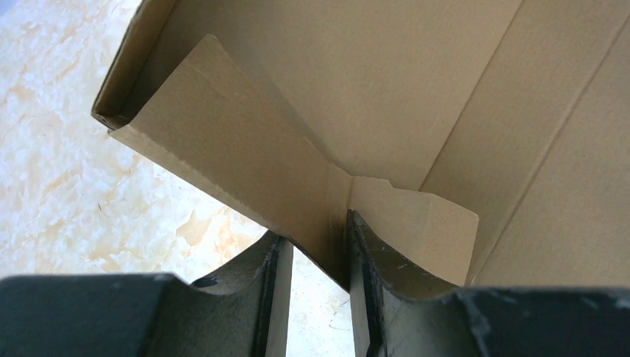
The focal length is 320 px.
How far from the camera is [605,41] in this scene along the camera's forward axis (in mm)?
187

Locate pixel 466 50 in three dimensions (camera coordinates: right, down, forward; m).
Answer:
(0.091, -0.079, 0.198)

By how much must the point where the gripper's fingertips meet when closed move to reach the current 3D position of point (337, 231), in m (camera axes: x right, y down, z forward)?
(0.008, 0.006, 0.004)

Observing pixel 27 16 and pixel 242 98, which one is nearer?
pixel 242 98

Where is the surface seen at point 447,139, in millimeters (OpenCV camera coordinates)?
(81, -25, 204)

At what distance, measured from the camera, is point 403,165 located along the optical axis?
0.649 ft

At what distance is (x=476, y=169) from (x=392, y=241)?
91mm

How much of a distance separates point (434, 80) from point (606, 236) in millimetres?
132

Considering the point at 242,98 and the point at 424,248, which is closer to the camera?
the point at 242,98

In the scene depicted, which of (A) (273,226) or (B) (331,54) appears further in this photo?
(B) (331,54)

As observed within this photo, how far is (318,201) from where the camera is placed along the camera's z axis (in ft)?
0.483

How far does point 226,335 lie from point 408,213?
12.0cm

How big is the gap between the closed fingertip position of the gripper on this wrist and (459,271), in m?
0.071

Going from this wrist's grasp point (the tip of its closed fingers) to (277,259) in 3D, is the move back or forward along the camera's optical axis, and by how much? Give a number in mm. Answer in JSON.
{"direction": "back", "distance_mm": 56}

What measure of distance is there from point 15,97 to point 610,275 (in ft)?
2.184

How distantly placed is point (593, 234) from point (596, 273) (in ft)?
0.071

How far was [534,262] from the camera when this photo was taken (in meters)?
0.190

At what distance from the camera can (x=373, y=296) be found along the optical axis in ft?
0.237

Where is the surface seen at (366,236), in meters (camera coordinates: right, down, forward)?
(0.016, 0.019, 0.109)

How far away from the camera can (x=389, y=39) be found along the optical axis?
18.1 cm

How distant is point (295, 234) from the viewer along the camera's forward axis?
0.414 ft

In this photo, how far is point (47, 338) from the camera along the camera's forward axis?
3.0cm

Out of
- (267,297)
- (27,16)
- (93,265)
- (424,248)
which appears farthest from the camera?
(27,16)

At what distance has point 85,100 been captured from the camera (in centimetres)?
38.4

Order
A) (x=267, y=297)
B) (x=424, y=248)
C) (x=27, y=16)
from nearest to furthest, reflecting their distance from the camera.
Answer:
(x=267, y=297), (x=424, y=248), (x=27, y=16)

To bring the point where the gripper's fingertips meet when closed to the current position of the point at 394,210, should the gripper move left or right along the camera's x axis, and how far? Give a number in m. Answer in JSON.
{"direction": "right", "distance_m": 0.037}

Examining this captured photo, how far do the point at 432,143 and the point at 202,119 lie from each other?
145 millimetres
